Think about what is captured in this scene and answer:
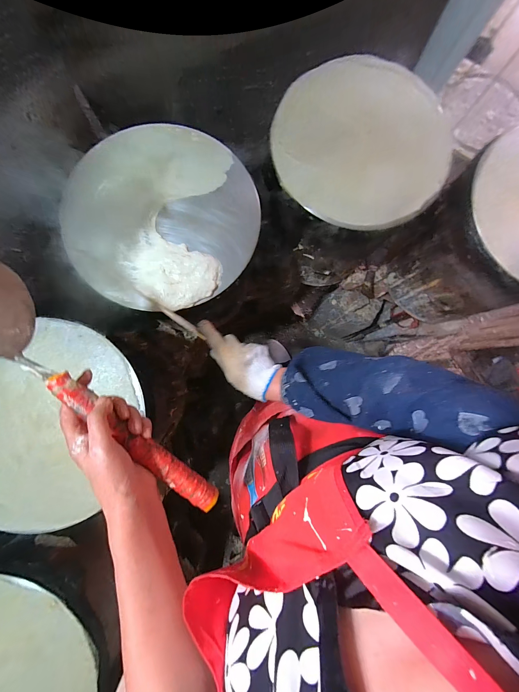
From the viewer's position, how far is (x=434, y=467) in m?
0.201

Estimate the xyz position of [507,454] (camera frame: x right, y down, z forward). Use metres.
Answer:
(0.174, 0.076, 0.189)

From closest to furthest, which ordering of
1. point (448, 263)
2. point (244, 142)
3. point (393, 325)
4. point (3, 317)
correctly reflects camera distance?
point (3, 317), point (448, 263), point (244, 142), point (393, 325)

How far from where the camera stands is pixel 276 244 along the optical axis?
839 millimetres

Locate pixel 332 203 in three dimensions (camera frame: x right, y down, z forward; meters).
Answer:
(0.162, -0.316, 0.599)

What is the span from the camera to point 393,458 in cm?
22.4

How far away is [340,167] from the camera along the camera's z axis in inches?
23.40

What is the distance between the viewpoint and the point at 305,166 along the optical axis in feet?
1.921

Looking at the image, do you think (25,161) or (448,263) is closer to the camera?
(25,161)

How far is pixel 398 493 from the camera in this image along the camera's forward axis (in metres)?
0.192

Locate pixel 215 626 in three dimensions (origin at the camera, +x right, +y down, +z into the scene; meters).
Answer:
(-0.038, 0.243, 0.234)

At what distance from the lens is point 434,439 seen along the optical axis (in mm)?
261

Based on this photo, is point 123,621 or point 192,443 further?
point 192,443

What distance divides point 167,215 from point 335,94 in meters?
0.450

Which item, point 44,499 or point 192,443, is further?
point 192,443

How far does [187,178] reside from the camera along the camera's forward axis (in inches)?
21.59

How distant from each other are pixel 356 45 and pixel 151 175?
1.159 meters

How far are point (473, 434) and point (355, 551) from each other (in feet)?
0.467

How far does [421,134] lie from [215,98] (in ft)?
1.821

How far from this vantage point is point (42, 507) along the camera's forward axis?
1.645 feet

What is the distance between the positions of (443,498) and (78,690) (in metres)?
0.724

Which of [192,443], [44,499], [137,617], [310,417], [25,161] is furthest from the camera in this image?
[192,443]

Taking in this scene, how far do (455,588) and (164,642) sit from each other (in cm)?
27.6
